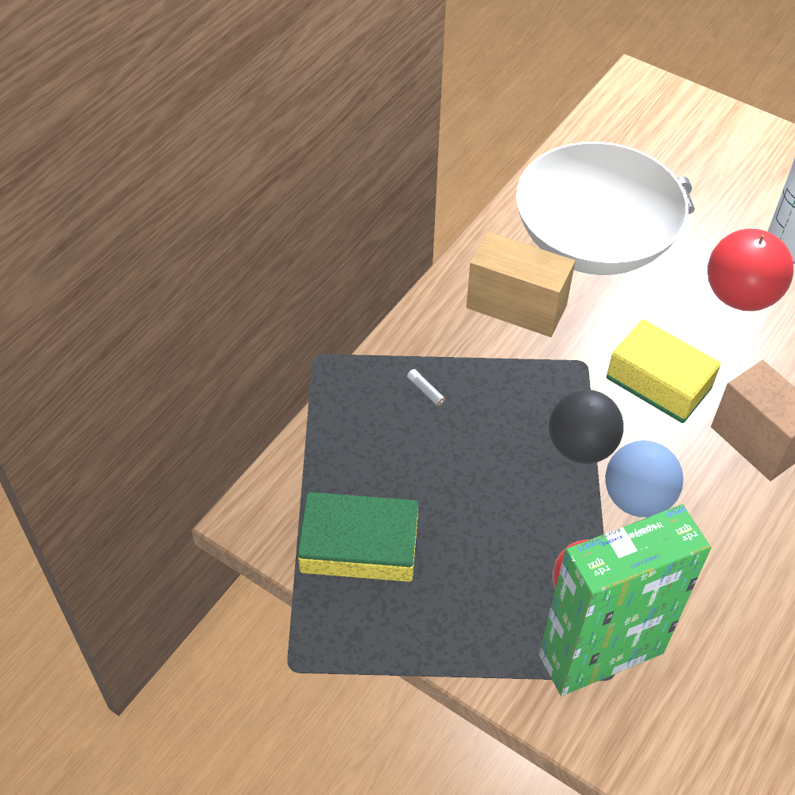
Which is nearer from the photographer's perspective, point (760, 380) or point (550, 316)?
point (760, 380)

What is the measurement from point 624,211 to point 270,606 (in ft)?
2.98

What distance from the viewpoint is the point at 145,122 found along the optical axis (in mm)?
1149

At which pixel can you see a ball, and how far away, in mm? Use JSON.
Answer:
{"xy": [586, 426], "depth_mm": 1036}

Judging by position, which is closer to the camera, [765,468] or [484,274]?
[765,468]

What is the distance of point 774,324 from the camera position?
46.77 inches

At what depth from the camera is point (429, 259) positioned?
194.8cm

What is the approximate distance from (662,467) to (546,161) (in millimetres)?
395

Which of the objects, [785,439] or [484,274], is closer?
[785,439]

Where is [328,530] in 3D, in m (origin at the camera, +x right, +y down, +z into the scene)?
(-0.058, 0.112, 1.004)

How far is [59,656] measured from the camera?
181.0 cm

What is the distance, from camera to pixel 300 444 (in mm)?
1097

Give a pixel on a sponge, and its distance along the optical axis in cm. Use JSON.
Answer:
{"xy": [358, 537], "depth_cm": 100.0}

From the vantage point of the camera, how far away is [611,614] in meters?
0.85

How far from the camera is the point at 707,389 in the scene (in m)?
1.12

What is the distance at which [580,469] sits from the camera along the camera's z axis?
1082 mm

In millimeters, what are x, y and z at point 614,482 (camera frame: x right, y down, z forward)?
(186, 73, 1022)

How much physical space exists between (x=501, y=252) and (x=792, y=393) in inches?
11.84

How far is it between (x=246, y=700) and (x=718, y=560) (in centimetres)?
94.8
